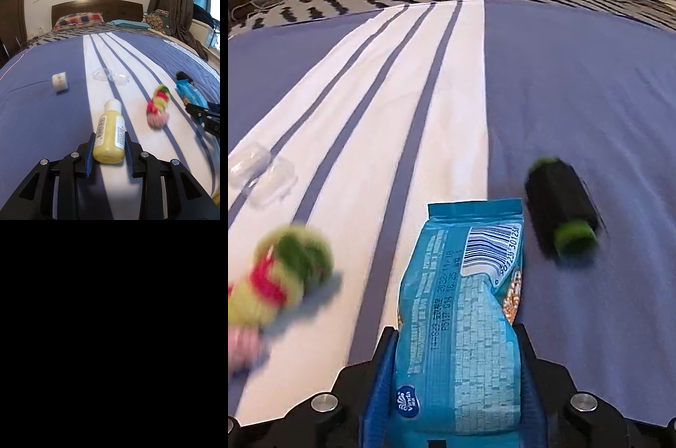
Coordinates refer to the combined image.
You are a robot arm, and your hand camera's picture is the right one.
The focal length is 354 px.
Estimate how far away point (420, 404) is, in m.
0.09
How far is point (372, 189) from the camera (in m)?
0.19
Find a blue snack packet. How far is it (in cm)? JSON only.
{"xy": [462, 287], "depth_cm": 10.9}
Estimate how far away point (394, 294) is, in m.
0.14
